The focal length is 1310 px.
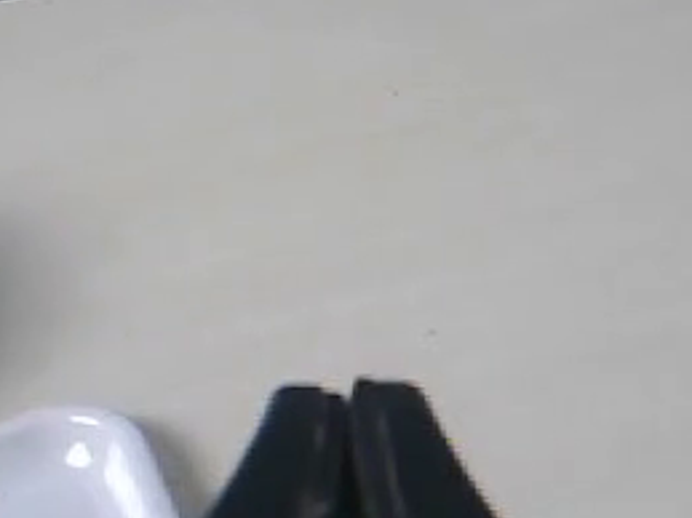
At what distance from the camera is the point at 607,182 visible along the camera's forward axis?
1.531ft

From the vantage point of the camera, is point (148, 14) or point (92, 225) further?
point (148, 14)

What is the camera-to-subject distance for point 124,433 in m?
0.39

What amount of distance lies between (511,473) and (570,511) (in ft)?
0.07

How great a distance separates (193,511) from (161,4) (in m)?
0.33

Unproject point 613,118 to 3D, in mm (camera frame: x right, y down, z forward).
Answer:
(102, -53, 498)

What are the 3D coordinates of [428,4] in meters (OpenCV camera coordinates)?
(0.038, -0.117, 0.594)

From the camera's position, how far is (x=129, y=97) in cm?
56.6

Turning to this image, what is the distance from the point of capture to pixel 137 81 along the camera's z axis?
576mm

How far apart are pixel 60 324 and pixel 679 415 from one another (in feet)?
0.67

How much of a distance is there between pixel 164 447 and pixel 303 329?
0.197 feet

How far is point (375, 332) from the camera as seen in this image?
1.384 ft

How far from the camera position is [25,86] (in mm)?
589

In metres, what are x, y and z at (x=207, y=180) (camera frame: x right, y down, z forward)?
(-0.054, -0.030, 0.506)

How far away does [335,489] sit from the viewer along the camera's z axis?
3.81 inches

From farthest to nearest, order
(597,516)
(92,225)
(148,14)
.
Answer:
1. (148,14)
2. (92,225)
3. (597,516)

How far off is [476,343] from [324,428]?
308mm

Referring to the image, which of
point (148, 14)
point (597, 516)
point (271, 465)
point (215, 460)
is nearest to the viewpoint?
point (271, 465)

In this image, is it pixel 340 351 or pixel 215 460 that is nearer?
pixel 215 460

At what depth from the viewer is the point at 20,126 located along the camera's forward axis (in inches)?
22.02

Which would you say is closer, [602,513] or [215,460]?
[602,513]

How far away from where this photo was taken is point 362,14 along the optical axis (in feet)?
1.95

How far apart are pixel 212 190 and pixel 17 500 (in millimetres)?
154
